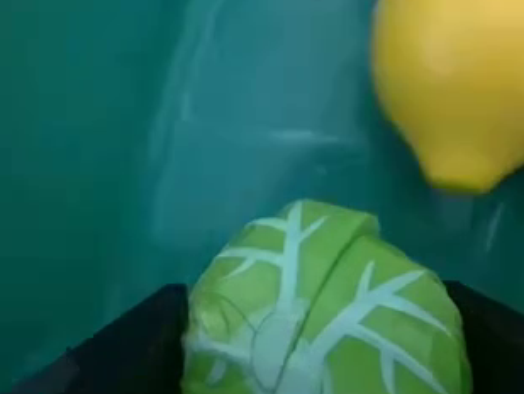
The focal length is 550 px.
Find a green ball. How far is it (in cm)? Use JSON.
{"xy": [326, 384], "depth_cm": 7.6}
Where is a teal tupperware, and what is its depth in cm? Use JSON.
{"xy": [197, 121], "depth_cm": 14.5}
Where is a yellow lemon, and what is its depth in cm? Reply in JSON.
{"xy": [506, 19], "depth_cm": 8.4}
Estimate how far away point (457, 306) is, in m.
0.091
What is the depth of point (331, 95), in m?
0.136
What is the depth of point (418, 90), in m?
0.097
